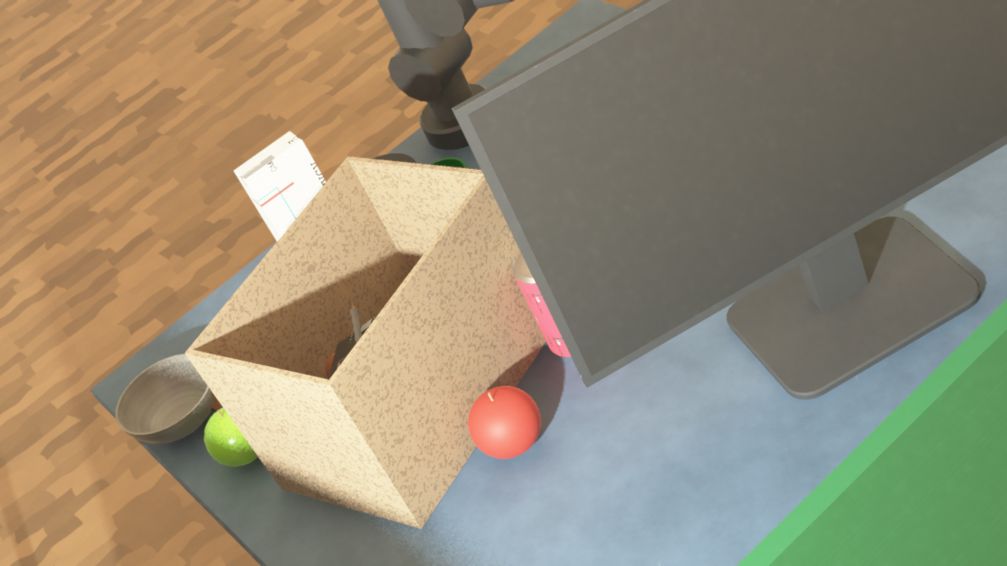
1. Tell me the distance between the monitor @ (x=746, y=174) and the bowl @ (x=164, y=402). Use m.
Approximately 0.80 m.
2. How far does the bowl @ (x=164, y=402) lie from the point of view of this shot? Use m.
Approximately 1.86 m.
3. The spot at pixel (x=294, y=386) is it farther from camera than the spot at pixel (x=212, y=402)? Yes or no?
No.
4. what depth is the monitor @ (x=746, y=174) at
Use m.
Approximately 1.43 m.
5. Say which is more distant from the camera: the spot at pixel (x=419, y=425) or the spot at pixel (x=103, y=259).
The spot at pixel (x=103, y=259).
